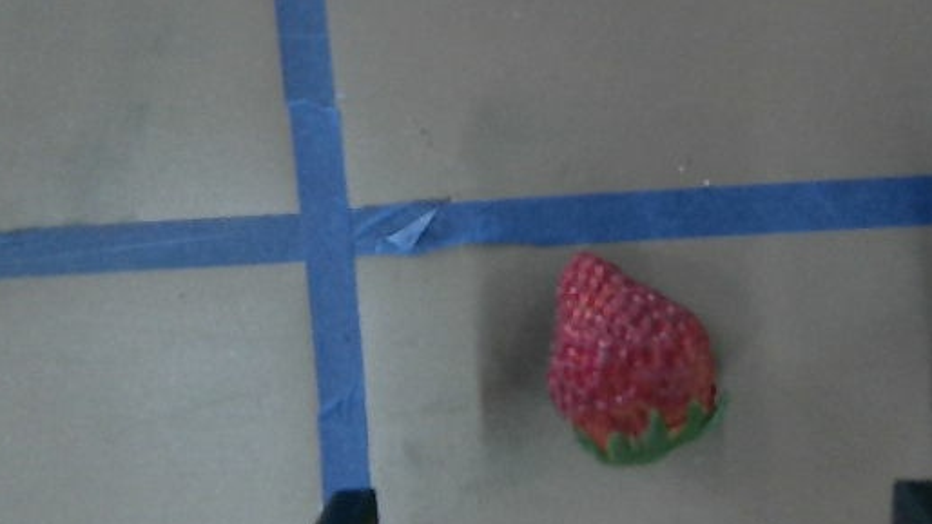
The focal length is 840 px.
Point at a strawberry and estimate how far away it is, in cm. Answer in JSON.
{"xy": [630, 372], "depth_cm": 15.1}
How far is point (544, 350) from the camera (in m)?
0.17
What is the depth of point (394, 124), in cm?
16.7
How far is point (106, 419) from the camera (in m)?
0.18
